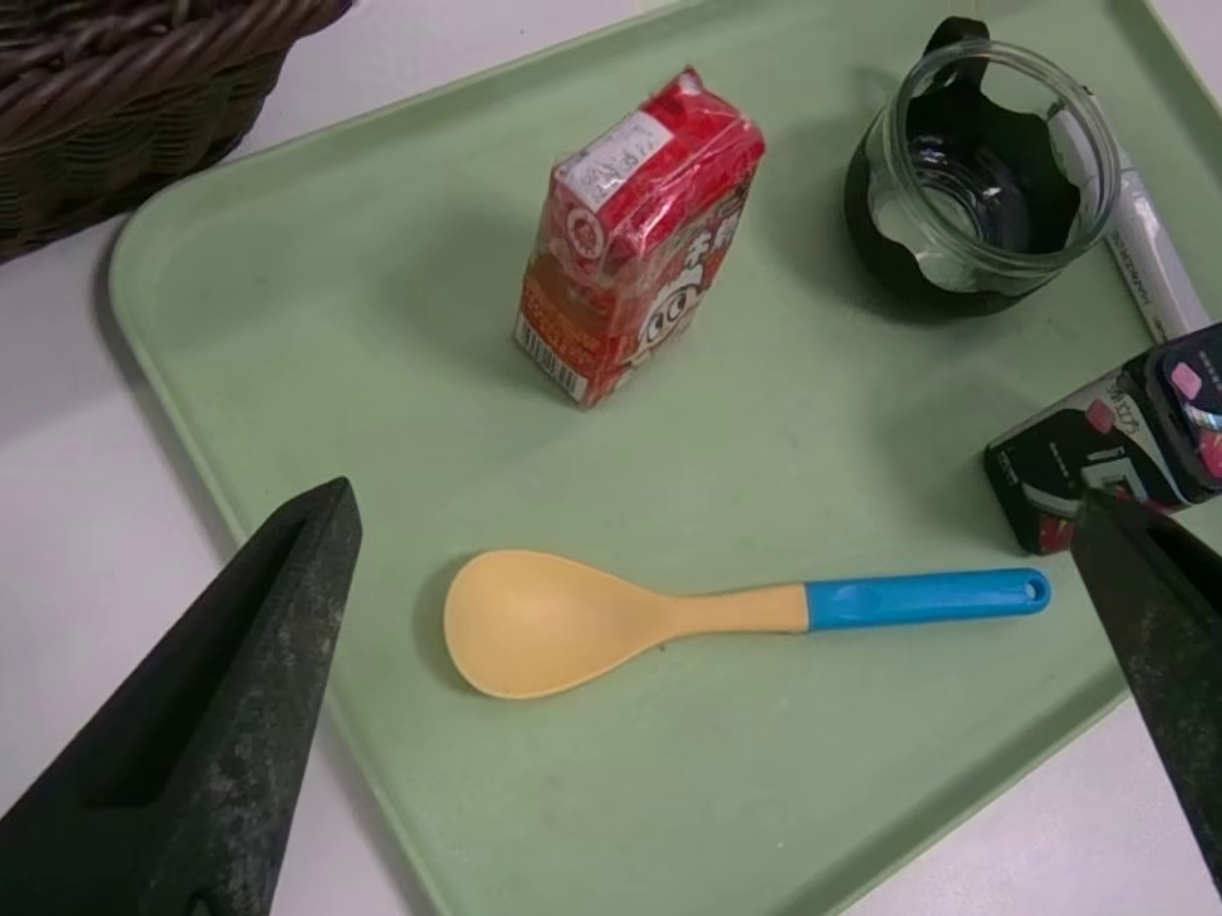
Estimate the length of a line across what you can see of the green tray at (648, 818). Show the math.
True span ≈ 27.2 cm
Edge pixels: (497, 70), (914, 852)
Span in the image = √((914 − 497)² + (852 − 70)²) = 886 px
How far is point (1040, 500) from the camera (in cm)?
29.2
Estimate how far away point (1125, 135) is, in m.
0.36
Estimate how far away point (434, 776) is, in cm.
25.8
